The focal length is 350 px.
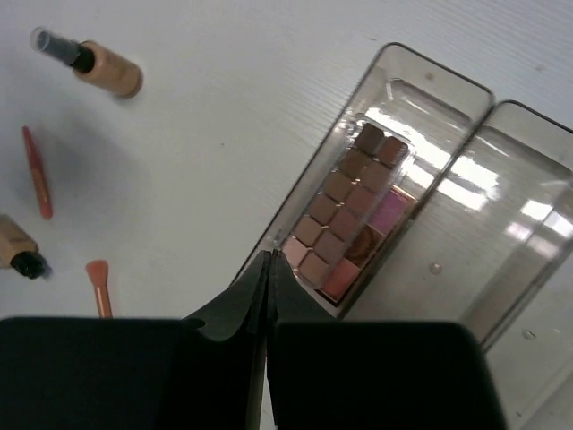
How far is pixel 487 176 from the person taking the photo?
10.29 inches

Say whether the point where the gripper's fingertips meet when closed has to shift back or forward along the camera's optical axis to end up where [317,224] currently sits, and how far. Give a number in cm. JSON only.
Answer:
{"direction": "forward", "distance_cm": 12.2}

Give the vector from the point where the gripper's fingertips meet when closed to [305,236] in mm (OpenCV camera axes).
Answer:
(21, -4, 126)

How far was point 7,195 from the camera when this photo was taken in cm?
42.0

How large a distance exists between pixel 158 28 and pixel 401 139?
26.8 centimetres

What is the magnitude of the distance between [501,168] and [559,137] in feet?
0.136

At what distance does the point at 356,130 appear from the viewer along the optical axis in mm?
264

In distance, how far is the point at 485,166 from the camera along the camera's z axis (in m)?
0.262

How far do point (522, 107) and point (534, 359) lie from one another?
18.5cm

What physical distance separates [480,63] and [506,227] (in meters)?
0.124

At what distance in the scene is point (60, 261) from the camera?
0.397 meters

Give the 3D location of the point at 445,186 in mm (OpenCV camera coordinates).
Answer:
(123, -26, 271)

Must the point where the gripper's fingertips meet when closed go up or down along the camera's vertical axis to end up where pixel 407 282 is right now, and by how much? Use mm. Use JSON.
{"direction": "down", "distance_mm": 33}

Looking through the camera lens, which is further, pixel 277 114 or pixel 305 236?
pixel 277 114

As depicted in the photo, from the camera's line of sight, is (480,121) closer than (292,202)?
Yes

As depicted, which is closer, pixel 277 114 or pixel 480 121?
pixel 480 121

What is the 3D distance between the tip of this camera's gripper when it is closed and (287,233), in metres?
0.162

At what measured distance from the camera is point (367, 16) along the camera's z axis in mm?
284

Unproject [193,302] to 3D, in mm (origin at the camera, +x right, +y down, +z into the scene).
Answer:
(-91, 80, 344)

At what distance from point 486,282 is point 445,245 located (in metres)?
0.040

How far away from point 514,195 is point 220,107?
0.841ft

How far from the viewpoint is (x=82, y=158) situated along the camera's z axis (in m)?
0.382

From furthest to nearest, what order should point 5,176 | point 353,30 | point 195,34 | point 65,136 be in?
point 5,176, point 65,136, point 195,34, point 353,30

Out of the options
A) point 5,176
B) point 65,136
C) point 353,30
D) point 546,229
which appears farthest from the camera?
point 5,176

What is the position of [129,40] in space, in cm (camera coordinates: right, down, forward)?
(-16.2, -18.5, 35.7)

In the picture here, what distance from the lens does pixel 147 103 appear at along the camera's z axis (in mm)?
353

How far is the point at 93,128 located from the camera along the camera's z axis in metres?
0.376
